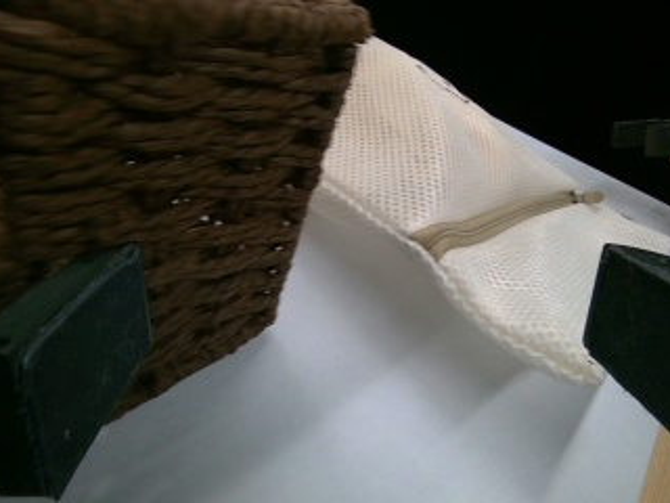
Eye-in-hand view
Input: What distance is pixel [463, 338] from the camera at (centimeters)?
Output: 22.3 centimeters
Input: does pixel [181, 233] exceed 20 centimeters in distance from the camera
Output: no
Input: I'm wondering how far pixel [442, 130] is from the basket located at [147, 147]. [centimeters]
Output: 20.6 centimeters
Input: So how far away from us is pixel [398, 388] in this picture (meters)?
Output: 0.188 meters
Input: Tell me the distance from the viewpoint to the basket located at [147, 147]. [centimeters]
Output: 9.1 centimeters
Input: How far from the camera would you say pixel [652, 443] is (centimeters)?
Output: 20.8 centimeters
